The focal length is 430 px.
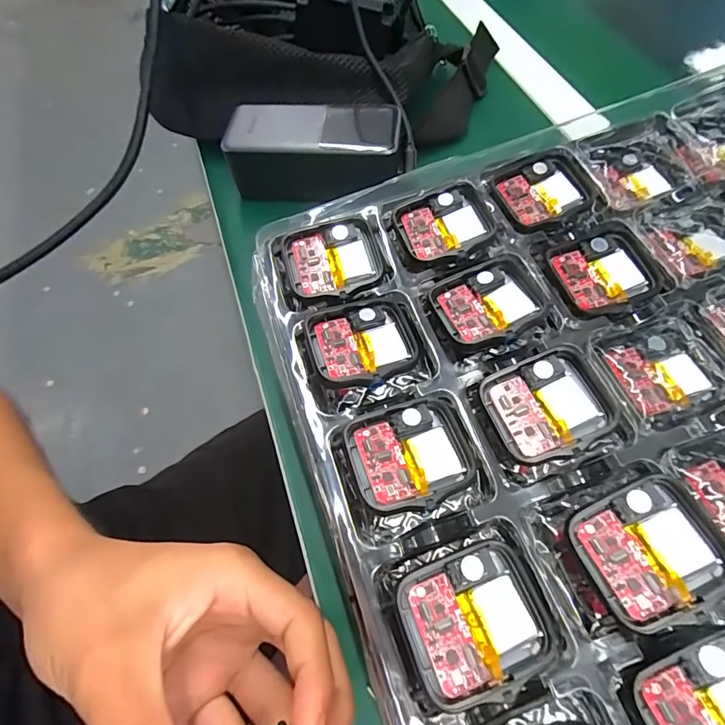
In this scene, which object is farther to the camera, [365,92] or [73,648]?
[365,92]

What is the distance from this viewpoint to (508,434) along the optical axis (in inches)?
6.48

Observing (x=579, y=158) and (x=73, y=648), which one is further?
(x=579, y=158)

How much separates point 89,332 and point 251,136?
99.0 centimetres

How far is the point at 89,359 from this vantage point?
1.055 meters

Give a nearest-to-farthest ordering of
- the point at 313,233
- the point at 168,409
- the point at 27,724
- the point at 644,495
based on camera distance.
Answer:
the point at 644,495 < the point at 313,233 < the point at 27,724 < the point at 168,409

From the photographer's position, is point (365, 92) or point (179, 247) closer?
point (365, 92)

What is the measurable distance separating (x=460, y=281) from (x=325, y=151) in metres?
0.176

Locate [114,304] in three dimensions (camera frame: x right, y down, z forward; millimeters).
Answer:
(-650, -155, 1131)

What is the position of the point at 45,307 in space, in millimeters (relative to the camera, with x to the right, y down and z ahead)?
(-798, -142, 1087)

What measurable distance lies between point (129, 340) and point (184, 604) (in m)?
1.048

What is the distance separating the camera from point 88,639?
16.3 cm

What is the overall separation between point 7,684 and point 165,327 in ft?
3.073

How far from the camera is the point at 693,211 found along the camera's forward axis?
20.7cm

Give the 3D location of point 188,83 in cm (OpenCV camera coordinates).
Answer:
(-14.5, -23.3, 35.0)

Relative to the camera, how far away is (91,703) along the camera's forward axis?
15.0cm

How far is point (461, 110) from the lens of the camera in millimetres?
378

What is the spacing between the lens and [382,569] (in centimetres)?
15.4

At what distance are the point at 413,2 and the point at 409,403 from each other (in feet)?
1.177

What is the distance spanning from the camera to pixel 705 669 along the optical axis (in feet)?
0.430

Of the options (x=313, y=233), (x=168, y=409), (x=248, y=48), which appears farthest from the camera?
(x=168, y=409)

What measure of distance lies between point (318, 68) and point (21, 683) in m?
0.471

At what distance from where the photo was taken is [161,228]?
1229 mm
